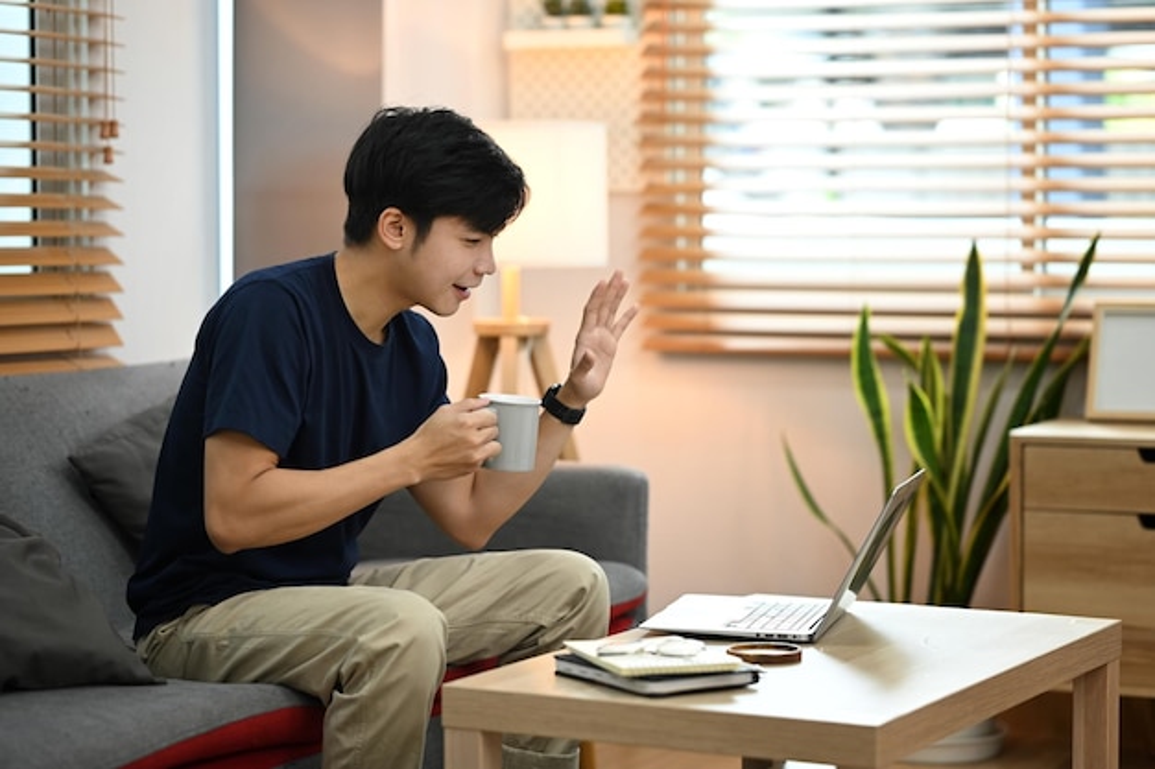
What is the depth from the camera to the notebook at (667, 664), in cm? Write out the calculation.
Edge pixels: (576, 656), (734, 656)
Physical size across the line of sight: about 17.7 cm
Size in pixels = 734 - 576 = 158 px
Focal length: about 1890 px
Depth = focal length * physical size / size in pixels = 1890 * 17.7 / 158 = 211.7 cm
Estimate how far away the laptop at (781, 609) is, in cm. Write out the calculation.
Edge pixels: (640, 627), (925, 477)
Physical size across the line of sight: about 43.0 cm
Size in pixels = sqrt((925 - 640)^2 + (627 - 477)^2) = 322 px
Depth = focal length * physical size / size in pixels = 1890 * 43.0 / 322 = 252.4 cm
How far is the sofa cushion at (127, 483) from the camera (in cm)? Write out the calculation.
Edge pixels: (167, 399), (133, 551)
Physical size across the line of sight: about 25.5 cm
Size in pixels = sqrt((167 - 133)^2 + (551 - 399)^2) = 156 px
Depth = focal length * physical size / size in pixels = 1890 * 25.5 / 156 = 308.9 cm
